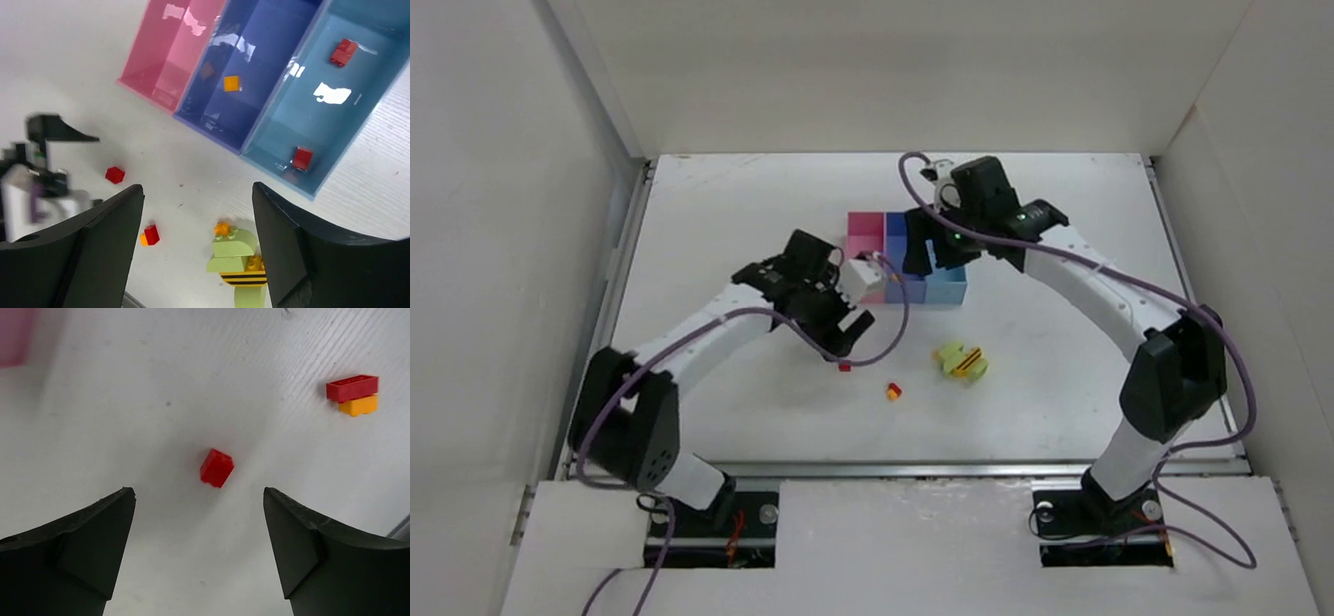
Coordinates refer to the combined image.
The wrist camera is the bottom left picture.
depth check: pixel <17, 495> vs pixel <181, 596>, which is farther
pixel <181, 596>
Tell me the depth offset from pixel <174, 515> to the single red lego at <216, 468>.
-3.1 centimeters
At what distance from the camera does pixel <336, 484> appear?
19.5 centimeters
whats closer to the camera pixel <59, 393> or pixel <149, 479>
pixel <59, 393>
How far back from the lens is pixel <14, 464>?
17.7 centimeters
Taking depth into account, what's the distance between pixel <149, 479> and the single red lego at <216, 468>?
5.3 centimeters
